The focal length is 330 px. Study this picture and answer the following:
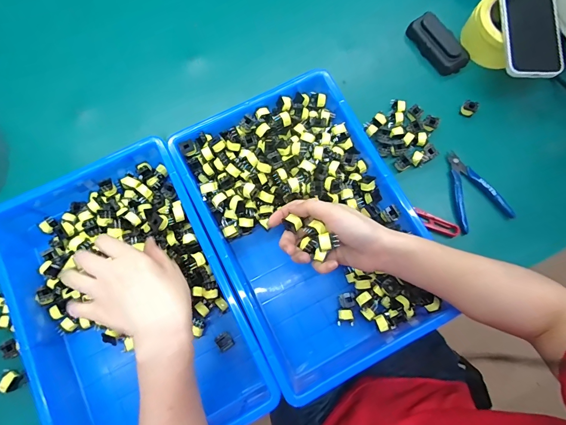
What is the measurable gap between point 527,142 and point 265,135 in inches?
17.57

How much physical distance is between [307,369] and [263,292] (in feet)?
0.361

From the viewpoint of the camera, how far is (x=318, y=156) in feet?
1.416

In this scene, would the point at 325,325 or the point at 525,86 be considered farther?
the point at 525,86

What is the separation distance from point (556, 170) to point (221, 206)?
0.565 m

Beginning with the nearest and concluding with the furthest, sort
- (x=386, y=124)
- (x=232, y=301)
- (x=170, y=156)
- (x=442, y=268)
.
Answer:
(x=442, y=268), (x=232, y=301), (x=170, y=156), (x=386, y=124)

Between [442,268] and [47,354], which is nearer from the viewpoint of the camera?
[442,268]

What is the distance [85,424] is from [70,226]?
9.72 inches

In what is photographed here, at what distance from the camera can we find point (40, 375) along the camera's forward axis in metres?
0.374

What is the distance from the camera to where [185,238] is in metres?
0.410

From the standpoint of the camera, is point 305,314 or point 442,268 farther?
point 305,314

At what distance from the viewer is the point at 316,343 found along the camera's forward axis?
424mm

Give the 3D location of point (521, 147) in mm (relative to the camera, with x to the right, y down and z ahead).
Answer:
(408, -111, 561)

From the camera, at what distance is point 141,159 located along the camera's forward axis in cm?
45.9

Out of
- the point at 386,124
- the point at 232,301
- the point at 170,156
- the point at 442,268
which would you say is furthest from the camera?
the point at 386,124

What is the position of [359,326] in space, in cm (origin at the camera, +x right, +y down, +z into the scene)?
(9.9, 14.6, 42.0)

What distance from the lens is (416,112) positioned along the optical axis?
0.495 metres

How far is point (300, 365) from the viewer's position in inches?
16.29

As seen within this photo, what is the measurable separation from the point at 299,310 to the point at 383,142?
0.893 feet

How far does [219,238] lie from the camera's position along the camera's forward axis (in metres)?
0.403

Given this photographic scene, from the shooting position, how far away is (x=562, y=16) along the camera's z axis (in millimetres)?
477

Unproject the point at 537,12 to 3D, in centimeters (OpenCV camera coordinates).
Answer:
(37.5, -29.4, 48.1)

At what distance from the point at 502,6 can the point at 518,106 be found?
0.149 m
